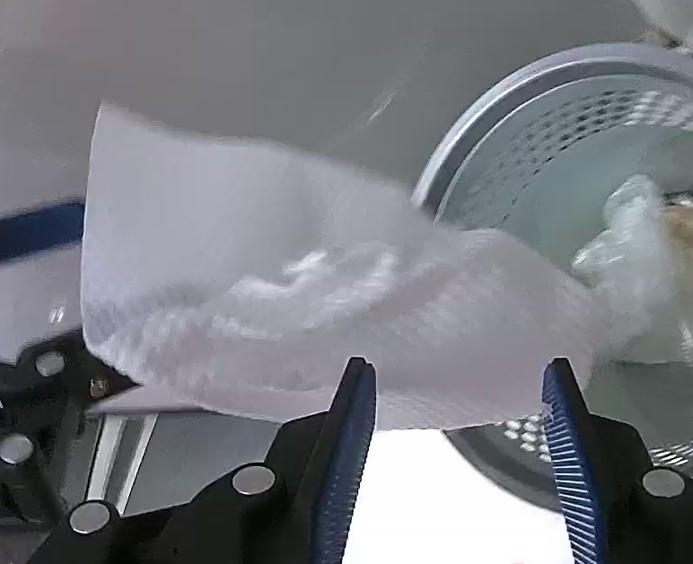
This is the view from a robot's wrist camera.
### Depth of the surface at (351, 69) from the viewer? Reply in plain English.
Roughly 316 mm from the viewpoint.

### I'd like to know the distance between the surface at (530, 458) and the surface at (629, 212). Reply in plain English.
Straight line: 224 mm.

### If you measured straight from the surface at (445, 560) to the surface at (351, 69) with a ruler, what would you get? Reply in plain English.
It comes to 601 mm.

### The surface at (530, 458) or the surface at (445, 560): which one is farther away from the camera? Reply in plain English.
I'd go with the surface at (445, 560).

